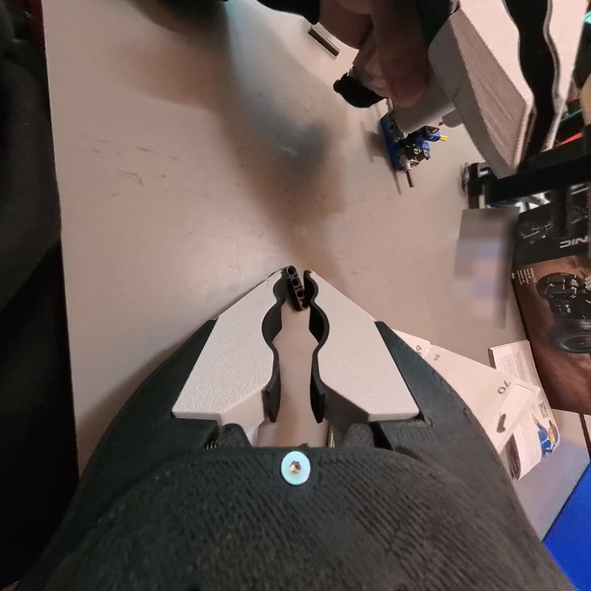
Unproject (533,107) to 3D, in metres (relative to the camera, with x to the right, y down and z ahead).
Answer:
(0.089, -0.070, 0.093)

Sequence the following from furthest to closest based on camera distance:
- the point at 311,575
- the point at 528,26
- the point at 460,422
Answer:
the point at 528,26
the point at 460,422
the point at 311,575

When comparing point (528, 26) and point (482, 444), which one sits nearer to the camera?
point (482, 444)

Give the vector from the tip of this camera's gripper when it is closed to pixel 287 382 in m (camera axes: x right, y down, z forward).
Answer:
(-0.005, 0.070, 0.005)

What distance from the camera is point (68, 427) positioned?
0.108m

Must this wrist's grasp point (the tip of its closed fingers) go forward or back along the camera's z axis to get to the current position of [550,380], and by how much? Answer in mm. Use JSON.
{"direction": "forward", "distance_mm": 165}

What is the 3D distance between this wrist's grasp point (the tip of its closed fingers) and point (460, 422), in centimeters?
11.0

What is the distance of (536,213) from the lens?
1.014 ft

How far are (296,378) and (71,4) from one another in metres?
0.241

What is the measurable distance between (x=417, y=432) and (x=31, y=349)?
5.75 inches

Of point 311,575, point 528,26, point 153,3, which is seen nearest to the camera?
point 311,575

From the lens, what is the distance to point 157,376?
0.073 metres

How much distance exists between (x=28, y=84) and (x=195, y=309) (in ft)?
0.424

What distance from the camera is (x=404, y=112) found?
13.7cm

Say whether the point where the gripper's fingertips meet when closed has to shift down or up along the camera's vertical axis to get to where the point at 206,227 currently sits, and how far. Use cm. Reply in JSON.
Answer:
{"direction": "up", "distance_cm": 2.6}

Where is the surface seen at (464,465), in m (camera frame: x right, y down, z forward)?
(0.037, 0.037, 0.054)

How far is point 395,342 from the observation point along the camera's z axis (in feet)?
0.279

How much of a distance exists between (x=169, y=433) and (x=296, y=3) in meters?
0.234

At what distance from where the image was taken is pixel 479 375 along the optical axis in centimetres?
14.0

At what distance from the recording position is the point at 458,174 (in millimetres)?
311

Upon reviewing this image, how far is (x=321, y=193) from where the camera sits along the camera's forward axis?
0.196 meters

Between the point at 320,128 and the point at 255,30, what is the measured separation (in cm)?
8.2

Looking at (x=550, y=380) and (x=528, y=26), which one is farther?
(x=550, y=380)

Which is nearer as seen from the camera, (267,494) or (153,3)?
(267,494)

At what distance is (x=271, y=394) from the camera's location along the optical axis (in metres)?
0.071

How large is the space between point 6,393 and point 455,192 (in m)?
0.401

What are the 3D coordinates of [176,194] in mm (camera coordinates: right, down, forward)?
(-68, -58, 142)
